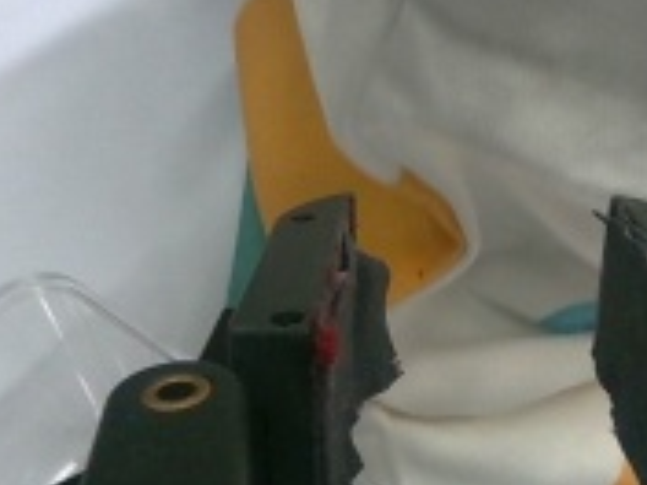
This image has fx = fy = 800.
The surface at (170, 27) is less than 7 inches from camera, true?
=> nope
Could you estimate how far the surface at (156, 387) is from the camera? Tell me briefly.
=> Depth: 2.9 inches.
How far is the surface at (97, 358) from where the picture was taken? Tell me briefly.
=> Around 9.3 inches.
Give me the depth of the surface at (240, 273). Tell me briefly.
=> Somewhere near 9.5 inches.
